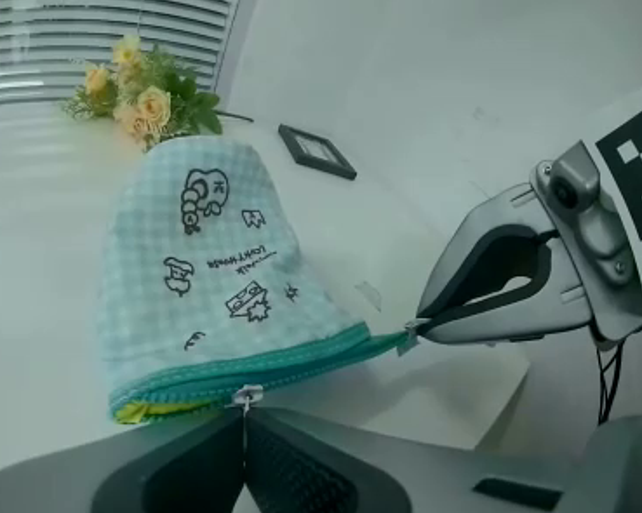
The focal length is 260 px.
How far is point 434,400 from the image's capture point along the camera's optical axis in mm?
202

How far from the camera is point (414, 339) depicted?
182 mm

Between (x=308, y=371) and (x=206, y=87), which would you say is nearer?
(x=308, y=371)

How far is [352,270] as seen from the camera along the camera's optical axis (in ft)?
0.901

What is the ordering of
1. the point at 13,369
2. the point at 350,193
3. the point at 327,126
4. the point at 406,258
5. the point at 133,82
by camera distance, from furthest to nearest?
the point at 327,126 → the point at 350,193 → the point at 406,258 → the point at 133,82 → the point at 13,369

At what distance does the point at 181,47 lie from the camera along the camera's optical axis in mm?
378

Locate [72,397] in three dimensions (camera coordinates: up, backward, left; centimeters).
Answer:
(-7.2, -8.3, 12.3)

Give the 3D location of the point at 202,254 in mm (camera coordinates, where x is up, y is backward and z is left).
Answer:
(2, -153, 74)

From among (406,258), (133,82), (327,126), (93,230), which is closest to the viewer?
(93,230)

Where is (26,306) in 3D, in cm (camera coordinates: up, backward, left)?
(-2.8, -9.5, 17.8)

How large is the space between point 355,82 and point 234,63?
0.296m

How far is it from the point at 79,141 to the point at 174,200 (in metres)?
0.260

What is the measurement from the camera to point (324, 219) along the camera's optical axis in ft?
1.075

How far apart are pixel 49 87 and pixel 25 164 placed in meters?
0.262

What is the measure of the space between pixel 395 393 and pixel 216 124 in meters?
0.364

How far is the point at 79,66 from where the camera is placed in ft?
0.922

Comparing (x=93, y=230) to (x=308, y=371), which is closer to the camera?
(x=308, y=371)

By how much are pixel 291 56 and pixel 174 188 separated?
50.9 centimetres

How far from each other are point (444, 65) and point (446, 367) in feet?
1.680

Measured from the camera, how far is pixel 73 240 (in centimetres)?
14.4

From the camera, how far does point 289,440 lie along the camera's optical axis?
0.070 m

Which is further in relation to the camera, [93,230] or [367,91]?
[367,91]

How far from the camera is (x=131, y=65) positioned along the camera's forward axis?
20.9 cm
